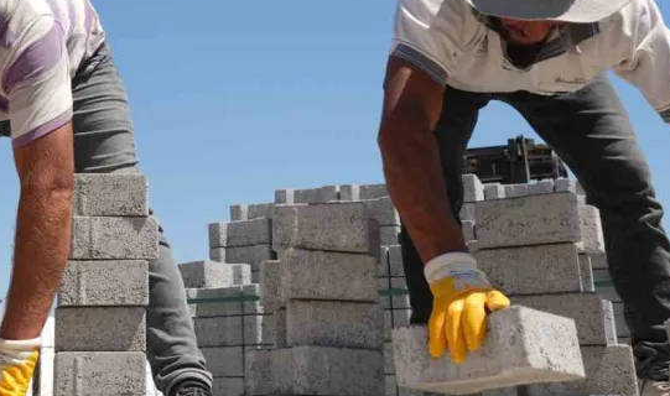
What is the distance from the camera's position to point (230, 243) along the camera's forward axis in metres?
14.1

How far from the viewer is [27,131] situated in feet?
11.0

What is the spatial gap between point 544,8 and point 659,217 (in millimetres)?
1276

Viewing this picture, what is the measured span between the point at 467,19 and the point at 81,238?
189cm

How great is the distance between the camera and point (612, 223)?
13.5 feet

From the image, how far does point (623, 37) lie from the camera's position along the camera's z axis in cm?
353

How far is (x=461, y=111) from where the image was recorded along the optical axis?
3.97 m

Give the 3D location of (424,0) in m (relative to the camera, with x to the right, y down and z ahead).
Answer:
(0.32, -0.71, 3.39)

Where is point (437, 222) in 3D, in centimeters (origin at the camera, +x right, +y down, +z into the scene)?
(35, 8, 327)

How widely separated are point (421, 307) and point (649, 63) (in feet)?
4.23

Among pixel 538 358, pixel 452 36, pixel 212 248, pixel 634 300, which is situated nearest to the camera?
pixel 538 358

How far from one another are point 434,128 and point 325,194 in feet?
34.7

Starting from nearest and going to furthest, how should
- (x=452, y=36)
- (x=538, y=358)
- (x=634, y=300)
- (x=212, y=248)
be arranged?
(x=538, y=358), (x=452, y=36), (x=634, y=300), (x=212, y=248)

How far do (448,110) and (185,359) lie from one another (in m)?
1.54

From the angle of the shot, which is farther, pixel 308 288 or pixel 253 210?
pixel 253 210

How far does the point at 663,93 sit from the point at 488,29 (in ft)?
2.43

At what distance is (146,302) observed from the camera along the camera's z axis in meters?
4.09

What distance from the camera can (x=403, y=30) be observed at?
11.2 ft

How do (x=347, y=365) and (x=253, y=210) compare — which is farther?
(x=253, y=210)

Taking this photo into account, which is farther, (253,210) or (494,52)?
(253,210)

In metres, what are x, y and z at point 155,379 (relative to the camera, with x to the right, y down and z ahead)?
(-0.80, 0.80, 4.23)

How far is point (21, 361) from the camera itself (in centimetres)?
330

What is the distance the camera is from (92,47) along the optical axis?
4.15m
